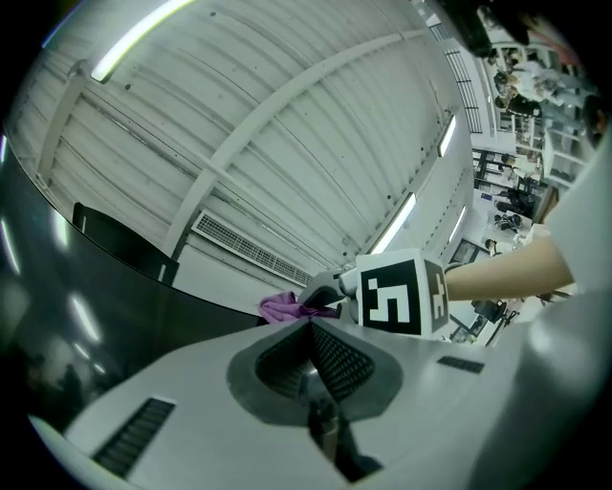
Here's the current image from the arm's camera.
Which is the closer of the two, the spot at pixel (333, 252) or the spot at pixel (249, 164)?
Options: the spot at pixel (249, 164) | the spot at pixel (333, 252)
the spot at pixel (249, 164)

which is nearer, the spot at pixel (410, 202) or the spot at pixel (257, 158)
Options: the spot at pixel (410, 202) | the spot at pixel (257, 158)
the spot at pixel (257, 158)

Of the spot at pixel (392, 166) and the spot at pixel (247, 287), which is a longer way from the camera?
Options: the spot at pixel (392, 166) | the spot at pixel (247, 287)
the spot at pixel (392, 166)

How far away does the spot at pixel (259, 235) sit from the point where this was shot?
Options: 1.29 meters | 2.05 meters
1.29 meters

What's the as-the-crow-flies distance from the spot at pixel (259, 235) to the spot at pixel (247, 287)?
Options: 0.98 meters | 0.47 meters
0.47 meters

How far is the spot at pixel (392, 166) from the spot at pixel (257, 158)?
Options: 1.60 meters | 0.87 meters
1.60 meters

